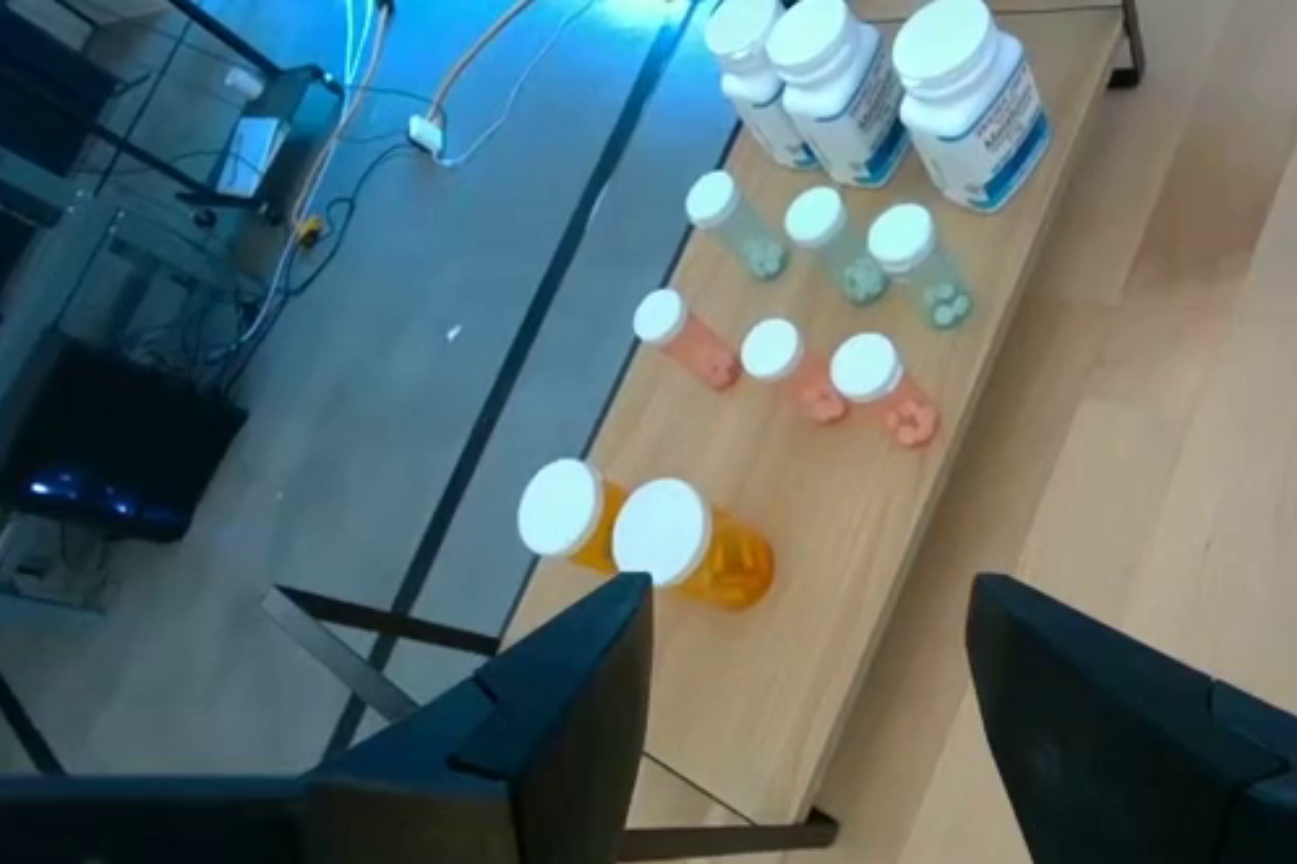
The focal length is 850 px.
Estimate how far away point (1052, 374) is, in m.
0.40
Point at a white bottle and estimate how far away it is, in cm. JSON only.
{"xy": [972, 108], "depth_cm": 34.1}
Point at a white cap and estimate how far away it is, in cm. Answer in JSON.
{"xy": [664, 523], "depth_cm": 34.1}
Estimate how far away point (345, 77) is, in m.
2.92
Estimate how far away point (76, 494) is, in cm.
234.0
